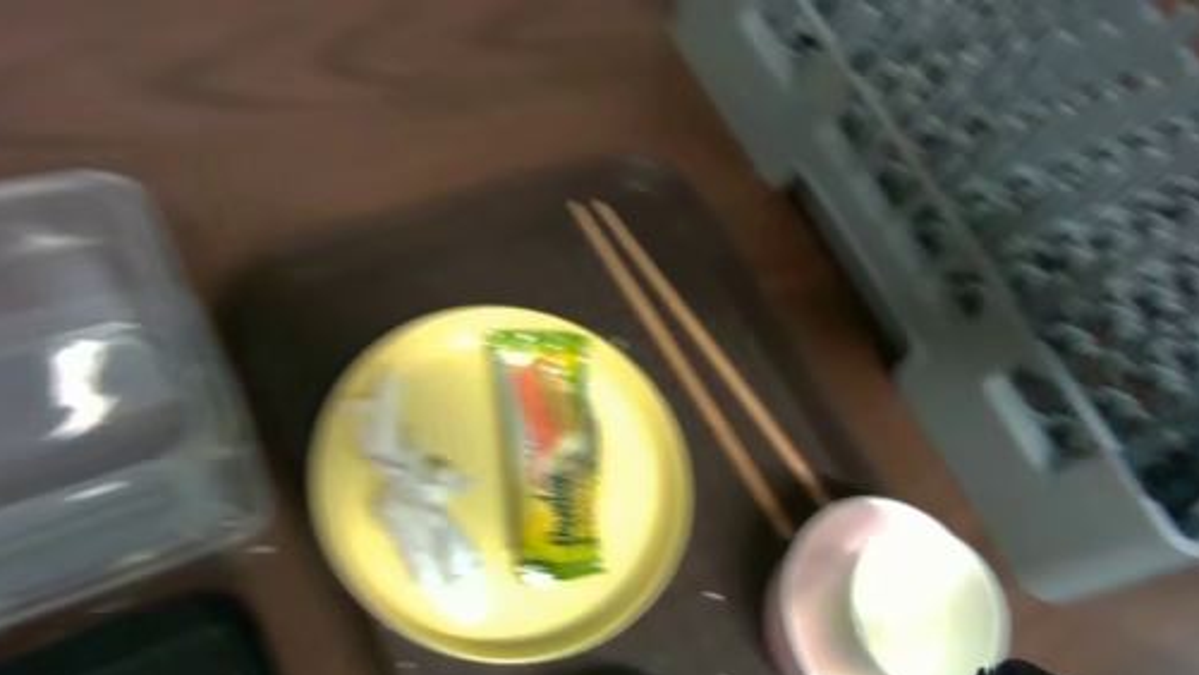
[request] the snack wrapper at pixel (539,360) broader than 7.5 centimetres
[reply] no
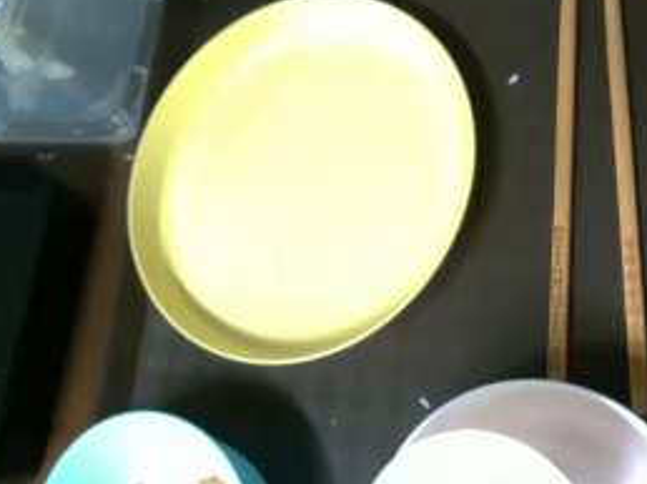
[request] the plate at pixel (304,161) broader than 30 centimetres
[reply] no
